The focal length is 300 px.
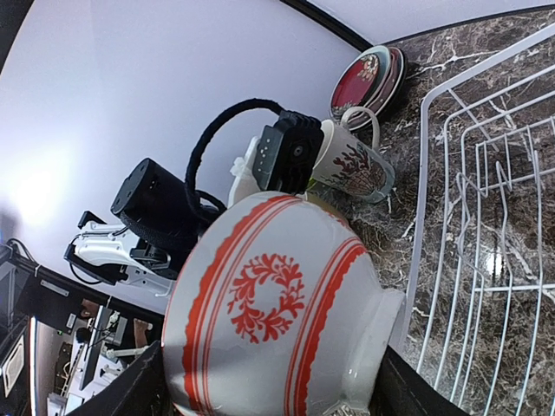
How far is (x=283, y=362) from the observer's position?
0.08m

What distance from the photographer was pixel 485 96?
1.045 feet

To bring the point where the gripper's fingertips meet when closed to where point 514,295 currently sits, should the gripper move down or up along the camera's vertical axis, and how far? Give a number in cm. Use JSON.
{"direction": "down", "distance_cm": 3.2}

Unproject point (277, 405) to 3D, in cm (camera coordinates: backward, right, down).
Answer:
(-7.5, 0.3, 5.8)

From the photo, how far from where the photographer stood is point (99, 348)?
0.88 meters

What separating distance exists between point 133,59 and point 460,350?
85.7 centimetres

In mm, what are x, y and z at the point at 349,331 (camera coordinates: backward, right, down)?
(-82, 24, 37)

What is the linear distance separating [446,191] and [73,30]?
0.90m

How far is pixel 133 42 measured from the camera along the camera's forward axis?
24.66 inches

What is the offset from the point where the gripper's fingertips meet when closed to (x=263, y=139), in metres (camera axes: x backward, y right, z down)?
(-0.093, -0.004, -0.096)

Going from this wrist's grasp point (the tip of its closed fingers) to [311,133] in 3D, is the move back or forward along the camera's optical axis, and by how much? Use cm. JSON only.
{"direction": "forward", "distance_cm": 9.1}

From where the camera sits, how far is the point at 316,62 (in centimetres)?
74.5

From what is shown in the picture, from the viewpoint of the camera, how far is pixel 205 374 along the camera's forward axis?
0.08m

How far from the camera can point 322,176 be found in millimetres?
426

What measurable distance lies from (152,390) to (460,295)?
315 millimetres

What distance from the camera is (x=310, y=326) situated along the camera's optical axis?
0.08 meters

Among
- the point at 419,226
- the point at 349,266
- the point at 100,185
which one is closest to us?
the point at 349,266

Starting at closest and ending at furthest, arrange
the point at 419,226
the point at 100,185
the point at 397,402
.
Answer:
the point at 397,402, the point at 419,226, the point at 100,185

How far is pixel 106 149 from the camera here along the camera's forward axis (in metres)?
0.69

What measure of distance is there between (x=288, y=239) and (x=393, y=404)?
61 mm

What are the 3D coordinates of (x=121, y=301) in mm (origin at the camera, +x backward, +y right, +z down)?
(-807, -452, 284)

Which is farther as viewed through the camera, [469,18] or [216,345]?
[469,18]

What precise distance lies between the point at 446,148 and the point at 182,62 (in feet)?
2.07

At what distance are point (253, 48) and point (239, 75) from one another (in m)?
0.08

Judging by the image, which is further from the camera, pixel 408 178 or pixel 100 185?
pixel 100 185

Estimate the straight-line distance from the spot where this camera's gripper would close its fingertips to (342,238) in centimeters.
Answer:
4.8

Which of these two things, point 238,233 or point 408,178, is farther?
point 408,178
